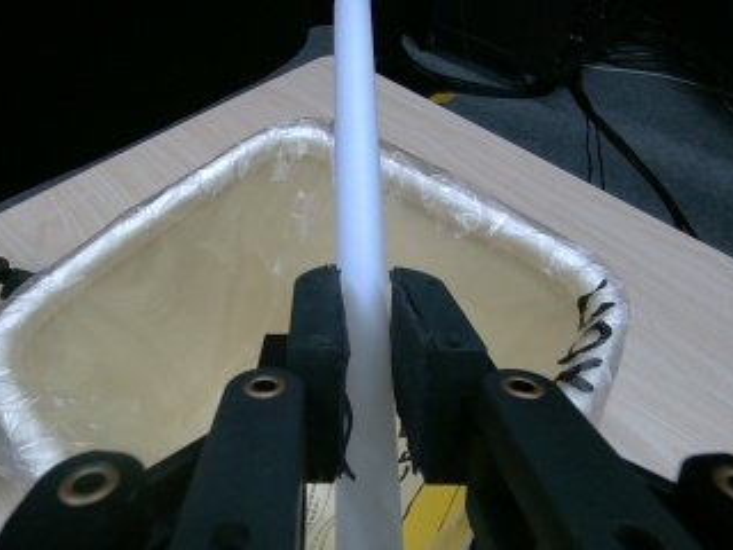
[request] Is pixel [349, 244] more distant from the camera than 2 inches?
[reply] Yes
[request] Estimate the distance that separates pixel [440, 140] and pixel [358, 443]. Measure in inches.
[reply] 15.9 inches
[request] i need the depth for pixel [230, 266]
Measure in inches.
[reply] 9.2 inches
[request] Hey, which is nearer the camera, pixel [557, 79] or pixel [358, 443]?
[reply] Pixel [358, 443]
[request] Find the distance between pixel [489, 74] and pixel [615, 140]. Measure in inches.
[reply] 18.3 inches
